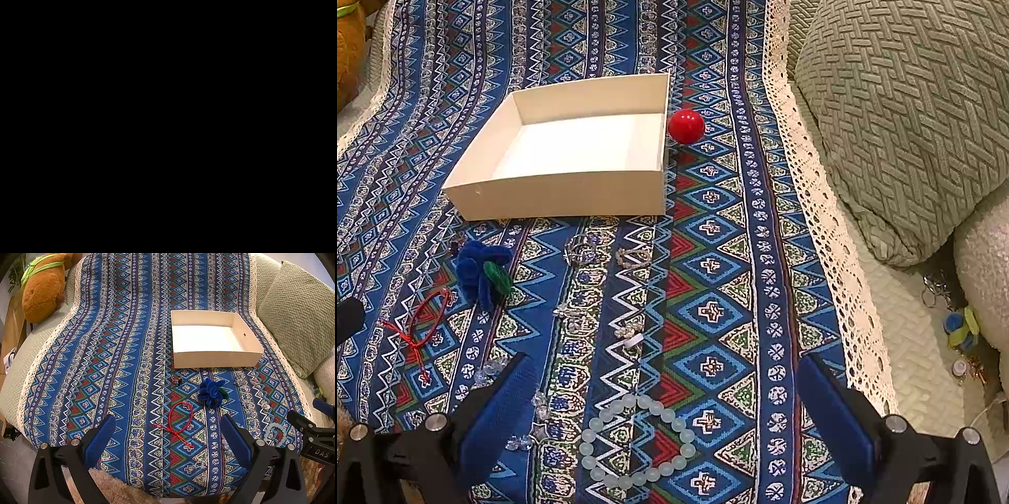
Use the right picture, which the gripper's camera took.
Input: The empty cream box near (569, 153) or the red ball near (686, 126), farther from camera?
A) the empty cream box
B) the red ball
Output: A
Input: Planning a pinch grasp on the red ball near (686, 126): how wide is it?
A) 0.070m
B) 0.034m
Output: B
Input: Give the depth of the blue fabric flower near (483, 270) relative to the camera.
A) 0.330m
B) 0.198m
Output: B
